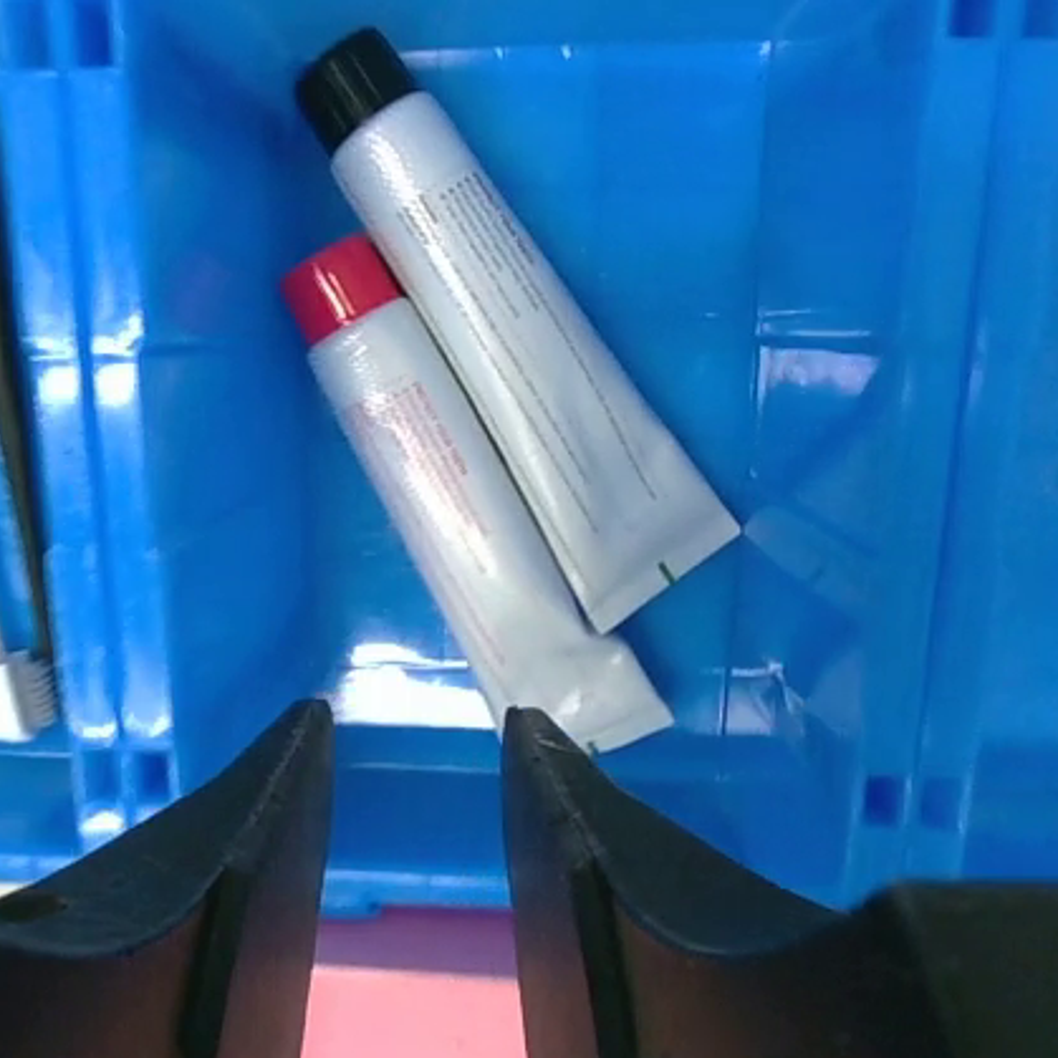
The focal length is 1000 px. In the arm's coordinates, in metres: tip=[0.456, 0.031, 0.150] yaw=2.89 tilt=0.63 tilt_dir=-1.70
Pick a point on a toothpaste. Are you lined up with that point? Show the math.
Toothpaste: pixel (417, 435)
Spot straight below the gripper: (458, 562)
Error right in the image ~ -0.011 m
Error up in the image ~ 0.033 m
Image right, in the arm's axes = (cos(yaw), sin(yaw)) = (cos(2.89), sin(2.89)) = (-0.969, 0.249)
Image up, in the arm's axes = (-sin(yaw), cos(yaw)) = (-0.249, -0.969)
Move = error right * image right + error up * image up = -0.011 * (-0.969, 0.249) + 0.033 * (-0.249, -0.969) = (0.002, -0.035) m
Target = tip + move = (0.456, 0.031) + (0.002, -0.035) = (0.458, -0.004) m
Distance to move = sqrt(0.002**2 + (-0.035)**2) = 0.035 m
Lined up (within 0.02 m)? 0.035 >= 0.02, so no
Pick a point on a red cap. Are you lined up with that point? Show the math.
Red cap: pixel (344, 279)
Spot straight below the gripper: (458, 562)
Error right in the image ~ -0.030 m
Error up in the image ~ 0.072 m
Image right, in the arm's axes = (cos(yaw), sin(yaw)) = (cos(2.89), sin(2.89)) = (-0.969, 0.249)
Image up, in the arm's axes = (-sin(yaw), cos(yaw)) = (-0.249, -0.969)
Move = error right * image right + error up * image up = -0.030 * (-0.969, 0.249) + 0.072 * (-0.249, -0.969) = (0.011, -0.077) m
Target = tip + move = (0.456, 0.031) + (0.011, -0.077) = (0.467, -0.046) m
Distance to move = sqrt(0.011**2 + (-0.077)**2) = 0.078 m
Lined up (within 0.02 m)? 0.078 >= 0.02, so no
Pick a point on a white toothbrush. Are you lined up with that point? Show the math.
White toothbrush: pixel (1, 693)
Spot straight below the gripper: (458, 562)
Error right in the image ~ -0.138 m
Error up in the image ~ -0.046 m
Image right, in the arm's axes = (cos(yaw), sin(yaw)) = (cos(2.89), sin(2.89)) = (-0.969, 0.249)
Image up, in the arm's axes = (-sin(yaw), cos(yaw)) = (-0.249, -0.969)
Move = error right * image right + error up * image up = -0.138 * (-0.969, 0.249) + (-0.046) * (-0.249, -0.969) = (0.145, 0.010) m
Target = tip + move = (0.456, 0.031) + (0.145, 0.010) = (0.601, 0.041) m
Distance to move = sqrt(0.145**2 + 0.010**2) = 0.145 m
Lined up (within 0.02 m)? 0.145 >= 0.02, so no
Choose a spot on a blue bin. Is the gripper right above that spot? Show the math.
Blue bin: pixel (905, 251)
Spot straight below the gripper: (458, 562)
Error right in the image ~ 0.079 m
Error up in the image ~ 0.072 m
Image right, in the arm's axes = (cos(yaw), sin(yaw)) = (cos(2.89), sin(2.89)) = (-0.969, 0.249)
Image up, in the arm's axes = (-sin(yaw), cos(yaw)) = (-0.249, -0.969)
Move = error right * image right + error up * image up = 0.079 * (-0.969, 0.249) + 0.072 * (-0.249, -0.969) = (-0.094, -0.050) m
Target = tip + move = (0.456, 0.031) + (-0.094, -0.050) = (0.362, -0.019) m
Distance to move = sqrt((-0.094)**2 + (-0.050)**2) = 0.106 m
Lined up (within 0.02 m)? 0.106 >= 0.02, so no
